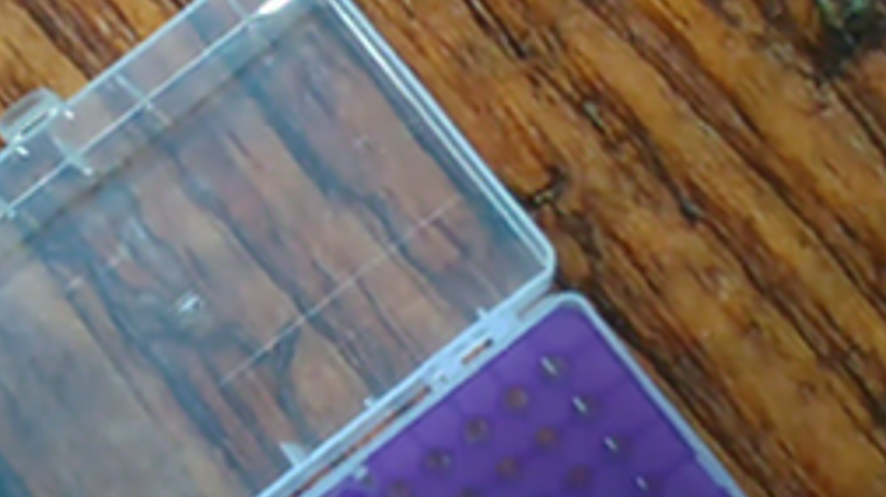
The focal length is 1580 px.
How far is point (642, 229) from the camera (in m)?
0.327
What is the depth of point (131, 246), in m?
0.328
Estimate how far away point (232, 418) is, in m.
0.326
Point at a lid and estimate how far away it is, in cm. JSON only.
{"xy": [183, 285], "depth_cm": 32.7}
